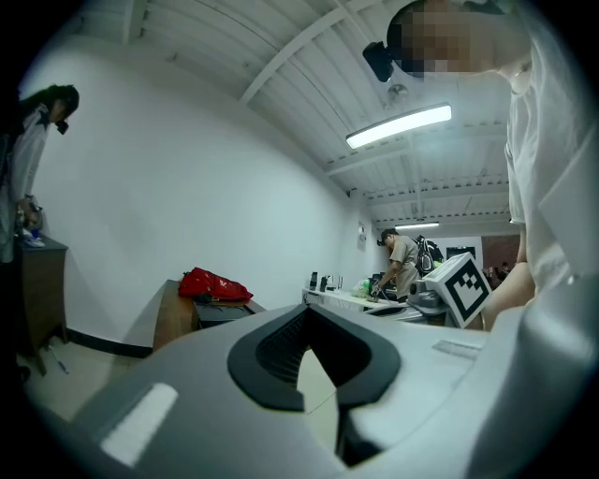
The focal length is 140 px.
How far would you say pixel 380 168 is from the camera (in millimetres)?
2279

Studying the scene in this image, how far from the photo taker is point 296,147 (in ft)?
6.195

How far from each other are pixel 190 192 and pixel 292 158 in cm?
138.2

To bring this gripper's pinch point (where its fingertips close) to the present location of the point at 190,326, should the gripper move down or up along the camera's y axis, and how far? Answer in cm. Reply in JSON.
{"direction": "down", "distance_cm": 28.3}

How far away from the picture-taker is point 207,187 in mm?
1062

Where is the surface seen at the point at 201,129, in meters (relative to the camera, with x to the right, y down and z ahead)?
(-0.942, -1.031, 0.960)

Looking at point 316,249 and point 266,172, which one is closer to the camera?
point 266,172

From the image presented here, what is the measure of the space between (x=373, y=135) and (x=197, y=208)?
1.899 meters

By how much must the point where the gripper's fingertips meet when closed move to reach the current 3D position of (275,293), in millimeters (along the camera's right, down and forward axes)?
(-315, 582, 1461)

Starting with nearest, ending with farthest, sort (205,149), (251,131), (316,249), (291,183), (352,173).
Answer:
(205,149) < (251,131) < (291,183) < (316,249) < (352,173)

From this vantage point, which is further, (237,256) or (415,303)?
(237,256)

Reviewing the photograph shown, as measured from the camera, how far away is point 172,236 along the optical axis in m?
0.871

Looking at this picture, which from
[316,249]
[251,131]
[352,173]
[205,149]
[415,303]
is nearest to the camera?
[415,303]

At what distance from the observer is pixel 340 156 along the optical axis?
7.283 feet

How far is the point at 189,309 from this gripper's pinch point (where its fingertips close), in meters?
0.759

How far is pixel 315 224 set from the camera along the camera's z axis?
7.040 feet

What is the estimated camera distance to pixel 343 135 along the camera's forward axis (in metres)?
1.767

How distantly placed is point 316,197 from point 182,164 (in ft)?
5.873

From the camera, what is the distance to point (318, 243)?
7.138ft

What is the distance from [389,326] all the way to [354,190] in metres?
3.452

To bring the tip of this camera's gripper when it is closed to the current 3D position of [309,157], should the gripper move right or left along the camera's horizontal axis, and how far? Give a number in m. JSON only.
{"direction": "right", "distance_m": 0.111}

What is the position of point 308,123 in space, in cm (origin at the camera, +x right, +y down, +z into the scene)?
(8.9, -162.8, 165.1)

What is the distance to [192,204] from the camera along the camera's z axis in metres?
0.979

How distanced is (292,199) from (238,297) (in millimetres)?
1337

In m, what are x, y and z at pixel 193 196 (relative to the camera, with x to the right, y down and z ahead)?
(-0.905, -0.351, 0.982)

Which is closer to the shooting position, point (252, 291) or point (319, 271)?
point (252, 291)

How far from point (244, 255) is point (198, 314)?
3.155 feet
